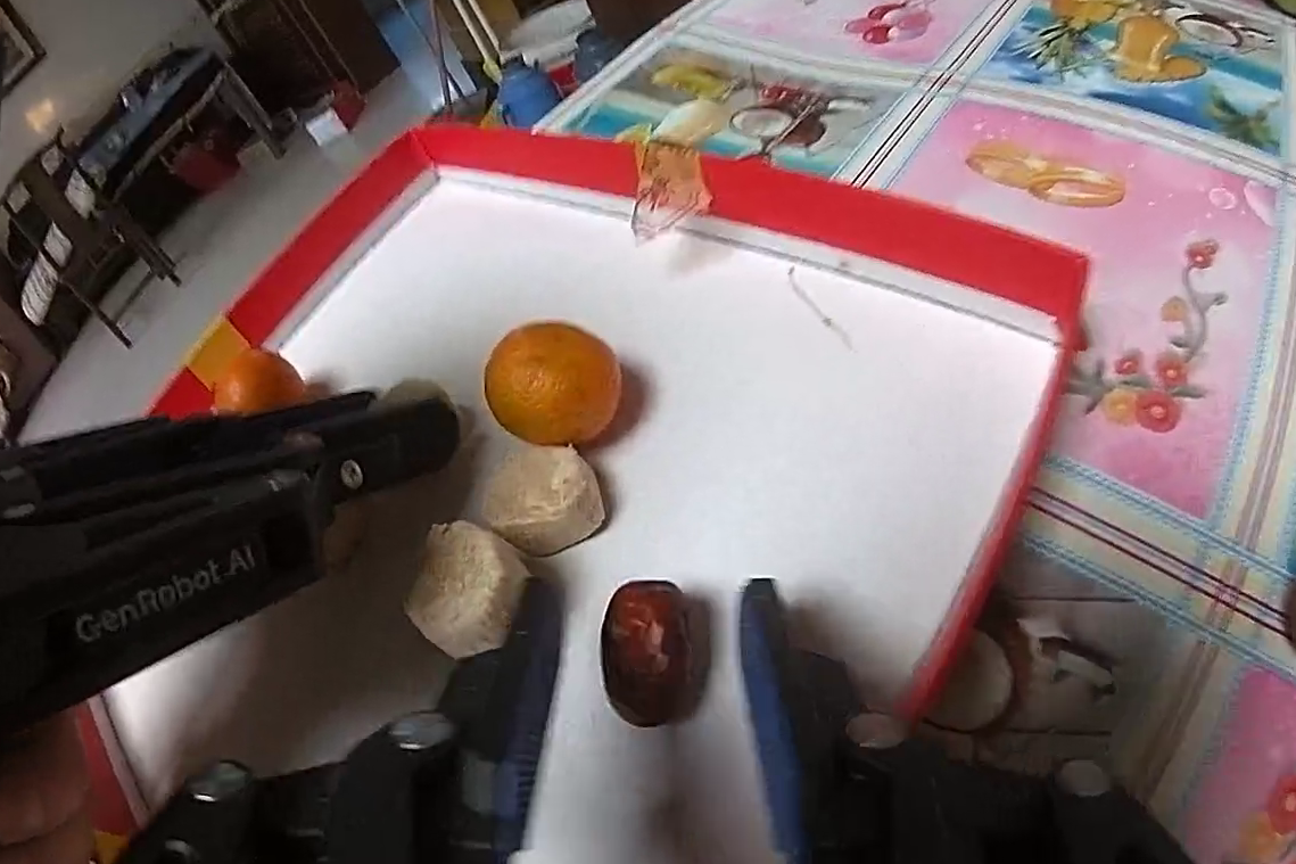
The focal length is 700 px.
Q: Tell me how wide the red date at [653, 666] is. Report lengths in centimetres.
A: Close to 1.8 centimetres.
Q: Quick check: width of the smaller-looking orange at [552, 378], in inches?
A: 1.2 inches wide.
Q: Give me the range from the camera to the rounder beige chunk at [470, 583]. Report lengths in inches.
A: About 5.0 inches.
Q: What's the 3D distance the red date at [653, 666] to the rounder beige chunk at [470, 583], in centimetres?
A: My estimate is 3.8 centimetres.
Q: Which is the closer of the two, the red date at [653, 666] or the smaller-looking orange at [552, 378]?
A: The red date is closer.
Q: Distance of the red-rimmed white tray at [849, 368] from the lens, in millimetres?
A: I'd say 162 millimetres.
